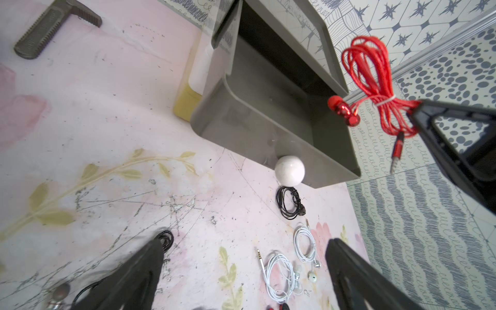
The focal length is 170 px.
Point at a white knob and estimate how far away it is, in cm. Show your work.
Pixel: (290, 168)
Opposite edges: (289, 155), (289, 186)
Size in the image = 186 − 155 = 31 px
Physical size ≈ 2.8 cm
Distance from the camera = focal length × physical size / size in the image = 170 × 2.8 / 31 = 15.4 cm
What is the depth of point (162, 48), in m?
0.349
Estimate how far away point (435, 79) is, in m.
0.585
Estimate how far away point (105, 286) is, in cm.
6.4
